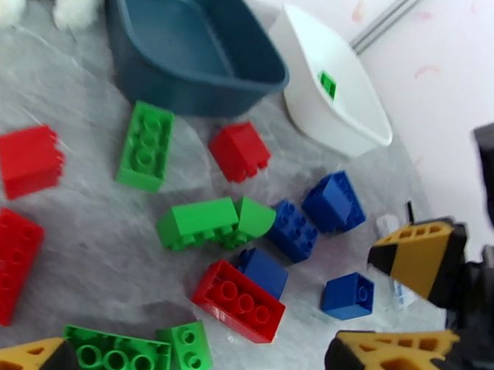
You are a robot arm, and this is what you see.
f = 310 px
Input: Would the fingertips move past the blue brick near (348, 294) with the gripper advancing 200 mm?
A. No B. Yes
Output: B
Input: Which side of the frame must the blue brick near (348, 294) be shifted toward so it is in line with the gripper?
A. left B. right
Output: A
